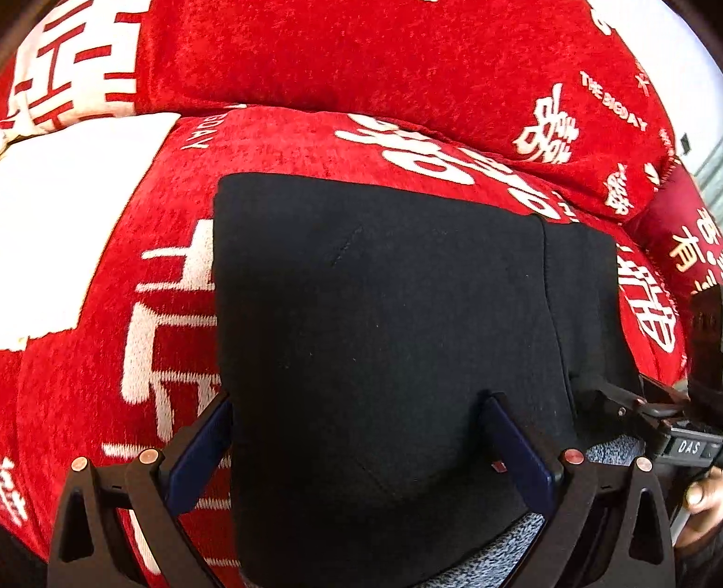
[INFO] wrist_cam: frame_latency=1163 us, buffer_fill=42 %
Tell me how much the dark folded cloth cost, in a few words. Can't tell from the photo.
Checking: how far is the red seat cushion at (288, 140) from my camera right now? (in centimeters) approx. 27.6 cm
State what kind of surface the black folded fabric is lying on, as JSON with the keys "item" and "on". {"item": "black folded fabric", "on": "red fabric with white characters"}
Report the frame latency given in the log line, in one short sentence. The frame latency is 1163 us.
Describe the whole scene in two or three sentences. A piece of folded black fabric lies on plush red fabric decorated with white Chinese characters and some English lettering. A white piece of material is on the left, and a darker red cushion with yellowish characters is at the right. Dark gripper fingers reach in from the bottom, and part of a person's hand shows at the lower right.
